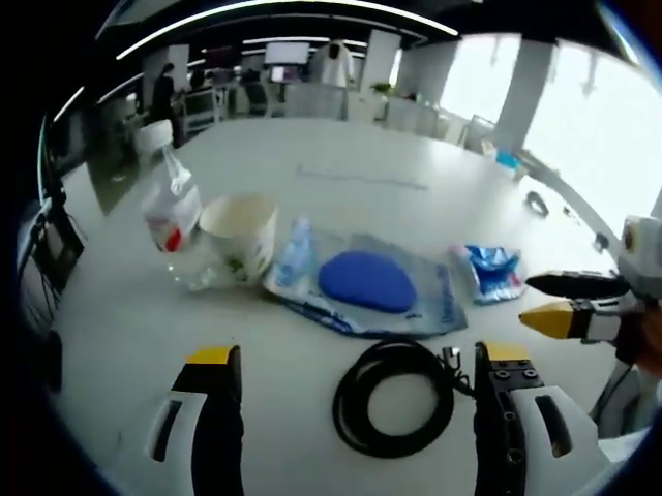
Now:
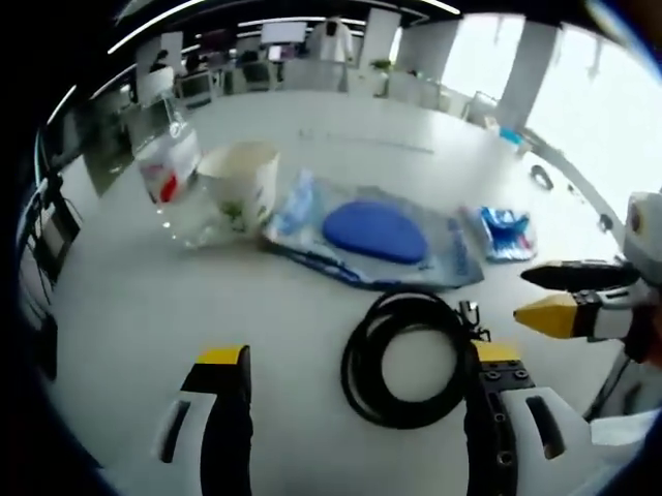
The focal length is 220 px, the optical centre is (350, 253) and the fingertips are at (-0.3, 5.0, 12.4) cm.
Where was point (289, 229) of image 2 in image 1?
[287, 280]
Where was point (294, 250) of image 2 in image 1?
[291, 301]
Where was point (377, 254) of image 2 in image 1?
[368, 305]
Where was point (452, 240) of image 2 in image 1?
[440, 287]
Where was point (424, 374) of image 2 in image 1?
[407, 413]
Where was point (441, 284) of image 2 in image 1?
[426, 332]
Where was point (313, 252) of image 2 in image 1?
[309, 303]
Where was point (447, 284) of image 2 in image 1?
[432, 332]
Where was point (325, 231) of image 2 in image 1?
[321, 282]
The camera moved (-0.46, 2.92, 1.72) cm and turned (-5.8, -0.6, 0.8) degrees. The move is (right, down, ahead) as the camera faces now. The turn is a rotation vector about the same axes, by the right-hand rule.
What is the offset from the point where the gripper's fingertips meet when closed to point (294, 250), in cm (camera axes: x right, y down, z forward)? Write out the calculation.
Match in image 1: (291, 301)
Lens distortion: too large to triangulate
Estimated depth ≈ 19.7 cm
Right of the camera = (x - centre x) * depth / focal length = (294 - 350) * 19.7 / 220 = -5.0 cm
Down from the camera = (y - centre y) * depth / focal length = (250 - 253) * 19.7 / 220 = -0.3 cm
Offset = (right, down, depth) - fingertips = (-5.0, -0.3, 19.7) - (-0.3, 5.0, 12.4) = (-4.7, -5.3, 7.3) cm
Between the fingers? no
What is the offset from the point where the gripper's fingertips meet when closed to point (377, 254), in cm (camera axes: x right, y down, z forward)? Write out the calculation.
Match in image 1: (368, 305)
Lens distortion: small
Corrected for the turn = (368, 305) rotated by (5.8, 0.6, -0.8) degrees = (371, 282)
Parallax in y = 282 - 254 = 28 px
Pixels from centre = 282 - 253 = 29 px
Depth = (focal length * move down - pixels from centre * move ahead) / parallax = (220 * 2.92 - 29 * 1.72) / 28 = (642.4 - 49.88) / 28 = 592.52 / 28 = 21.2 cm
Right of the camera = (x - centre x) * depth / focal length = (377 - 350) * 21.2 / 220 = 2.6 cm
Down from the camera = (y - centre y) * depth / focal length = (254 - 253) * 21.2 / 220 = 0.1 cm
Offset = (right, down, depth) - fingertips = (2.6, 0.1, 21.2) - (-0.3, 5.0, 12.4) = (2.9, -4.9, 8.8) cm
Between the fingers? no
